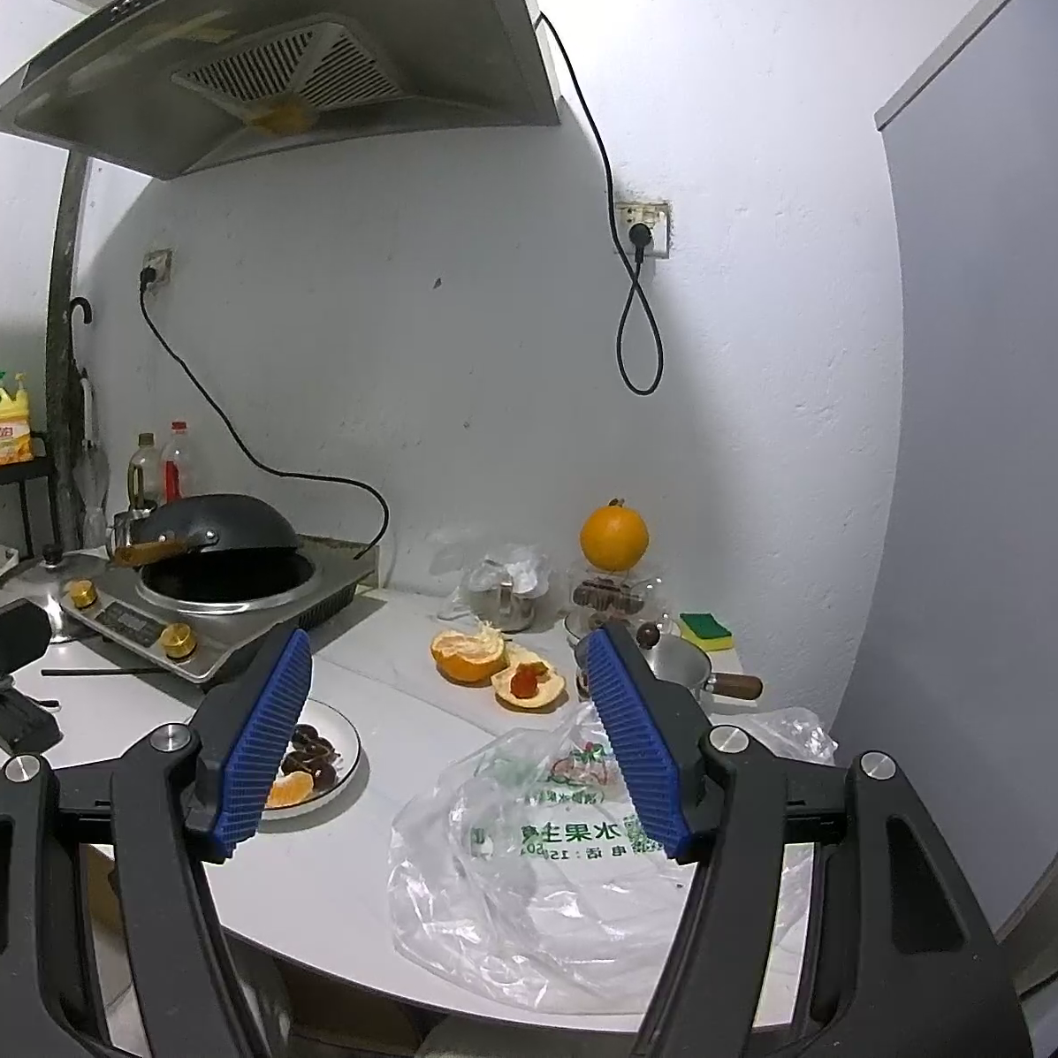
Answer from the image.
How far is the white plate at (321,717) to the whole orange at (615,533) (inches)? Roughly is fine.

Around 17 in, point to point.

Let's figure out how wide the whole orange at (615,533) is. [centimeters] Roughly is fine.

9 cm wide.

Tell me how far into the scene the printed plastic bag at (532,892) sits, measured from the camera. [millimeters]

Roughly 332 mm.

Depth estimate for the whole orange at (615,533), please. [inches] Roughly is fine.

Estimated at 27 in.

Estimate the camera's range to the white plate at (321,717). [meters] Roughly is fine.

It's 0.52 m away.

